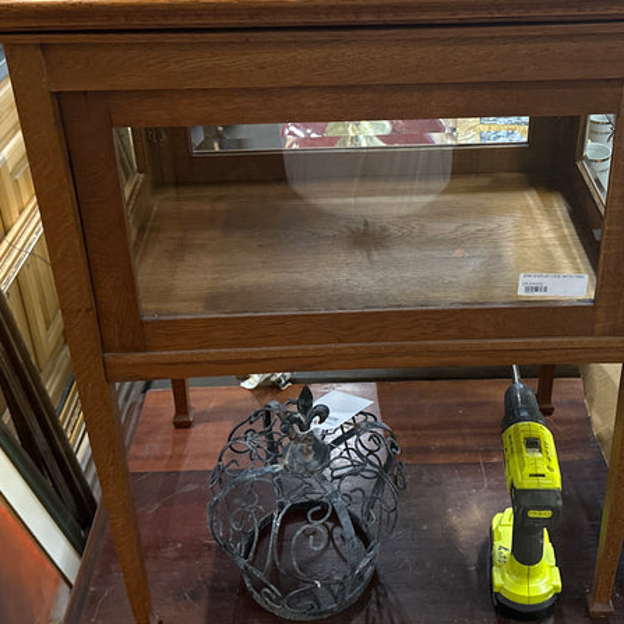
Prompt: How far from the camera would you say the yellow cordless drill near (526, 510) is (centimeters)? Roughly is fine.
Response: The camera is 114 centimeters from the yellow cordless drill near (526, 510).

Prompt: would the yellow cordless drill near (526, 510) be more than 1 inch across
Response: yes

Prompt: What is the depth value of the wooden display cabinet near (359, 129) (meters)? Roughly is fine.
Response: Estimated at 0.99 meters.

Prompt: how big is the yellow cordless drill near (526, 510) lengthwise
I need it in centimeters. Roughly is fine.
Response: I'd guess 25 centimeters.

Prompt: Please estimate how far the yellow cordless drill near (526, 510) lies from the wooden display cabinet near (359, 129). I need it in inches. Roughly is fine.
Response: Around 17 inches, point to point.

